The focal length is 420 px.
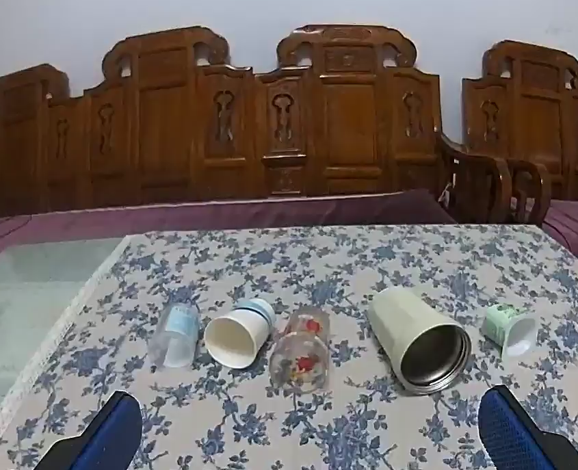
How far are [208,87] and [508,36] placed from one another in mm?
1233

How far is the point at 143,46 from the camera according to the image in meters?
1.487

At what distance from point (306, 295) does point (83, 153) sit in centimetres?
133.9

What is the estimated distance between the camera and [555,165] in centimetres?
149.5

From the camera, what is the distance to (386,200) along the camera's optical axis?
1447 millimetres

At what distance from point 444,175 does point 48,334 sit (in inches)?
52.44

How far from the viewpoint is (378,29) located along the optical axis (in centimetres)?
144.8

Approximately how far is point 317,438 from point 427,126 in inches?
54.23

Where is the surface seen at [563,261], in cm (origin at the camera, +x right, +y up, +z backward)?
(56.7, -4.4, -73.9)

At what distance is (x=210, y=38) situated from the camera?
1.478m

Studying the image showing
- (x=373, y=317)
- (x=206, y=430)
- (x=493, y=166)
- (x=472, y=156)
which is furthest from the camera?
(x=472, y=156)

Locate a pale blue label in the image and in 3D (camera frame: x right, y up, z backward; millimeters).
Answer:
[182,319], at (-136, -105, -513)

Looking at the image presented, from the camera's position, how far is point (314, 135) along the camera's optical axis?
5.037 feet

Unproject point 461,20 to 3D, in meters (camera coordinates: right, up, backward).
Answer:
(0.671, 0.880, -1.432)

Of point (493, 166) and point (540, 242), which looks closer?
point (540, 242)

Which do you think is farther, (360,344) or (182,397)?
(360,344)

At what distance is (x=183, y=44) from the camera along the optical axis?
4.870 ft

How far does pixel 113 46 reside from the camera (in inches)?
59.46
